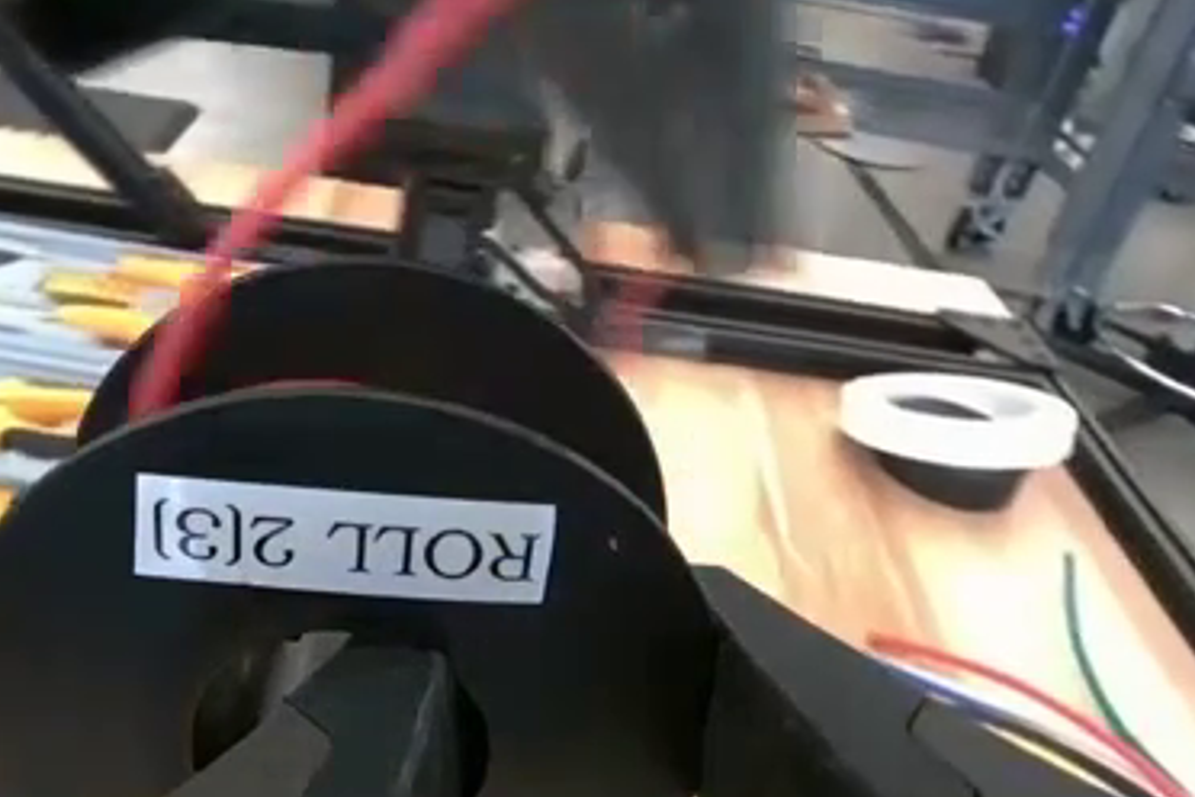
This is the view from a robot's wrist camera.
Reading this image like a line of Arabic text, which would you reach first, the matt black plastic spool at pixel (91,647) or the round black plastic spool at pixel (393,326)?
the round black plastic spool
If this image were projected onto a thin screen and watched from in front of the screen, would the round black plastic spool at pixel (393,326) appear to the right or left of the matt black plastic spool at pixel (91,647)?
right
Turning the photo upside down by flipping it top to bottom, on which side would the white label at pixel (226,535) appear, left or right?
left
